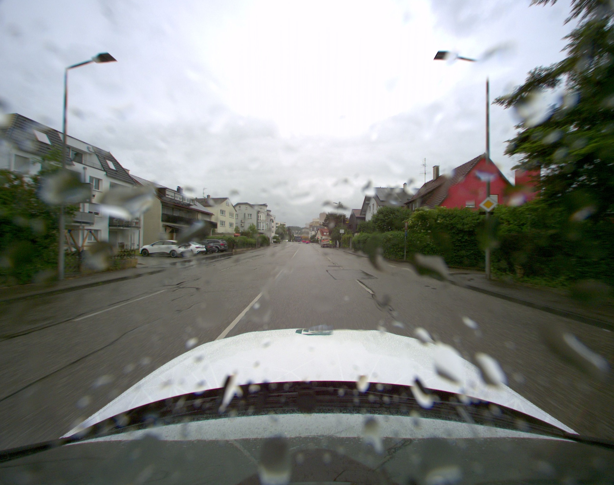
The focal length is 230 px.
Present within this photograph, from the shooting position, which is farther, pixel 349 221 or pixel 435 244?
pixel 349 221

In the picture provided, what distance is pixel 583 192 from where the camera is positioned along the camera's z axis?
631 centimetres

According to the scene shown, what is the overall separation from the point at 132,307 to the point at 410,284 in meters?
8.10

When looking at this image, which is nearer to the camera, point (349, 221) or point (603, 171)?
point (603, 171)

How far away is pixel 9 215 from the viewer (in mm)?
7240

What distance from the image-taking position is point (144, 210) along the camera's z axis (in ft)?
107

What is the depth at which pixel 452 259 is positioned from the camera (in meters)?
17.5

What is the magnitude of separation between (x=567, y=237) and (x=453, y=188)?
1716 cm

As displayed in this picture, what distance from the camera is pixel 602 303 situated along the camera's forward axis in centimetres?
520

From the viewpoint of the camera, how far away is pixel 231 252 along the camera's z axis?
30255mm

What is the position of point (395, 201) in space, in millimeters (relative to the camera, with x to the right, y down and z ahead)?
(13387, -6326, 36743)

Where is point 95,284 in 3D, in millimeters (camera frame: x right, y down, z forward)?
(-8018, 1575, 8525)

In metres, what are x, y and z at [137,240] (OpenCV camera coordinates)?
(-24.07, -0.08, 31.88)

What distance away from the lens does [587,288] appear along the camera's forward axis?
19.3ft

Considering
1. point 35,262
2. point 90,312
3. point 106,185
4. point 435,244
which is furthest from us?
point 106,185

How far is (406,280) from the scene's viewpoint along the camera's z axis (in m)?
8.73

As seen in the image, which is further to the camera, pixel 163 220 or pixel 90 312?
pixel 163 220

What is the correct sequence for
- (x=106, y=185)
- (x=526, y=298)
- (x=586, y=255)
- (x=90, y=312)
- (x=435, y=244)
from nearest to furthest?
(x=90, y=312) < (x=526, y=298) < (x=586, y=255) < (x=435, y=244) < (x=106, y=185)

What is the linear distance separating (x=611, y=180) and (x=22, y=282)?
1708 centimetres

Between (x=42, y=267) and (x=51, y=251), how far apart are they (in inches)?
29.4

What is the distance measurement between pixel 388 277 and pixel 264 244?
49216mm

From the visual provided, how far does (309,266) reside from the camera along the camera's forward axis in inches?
556

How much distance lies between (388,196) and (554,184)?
3336cm
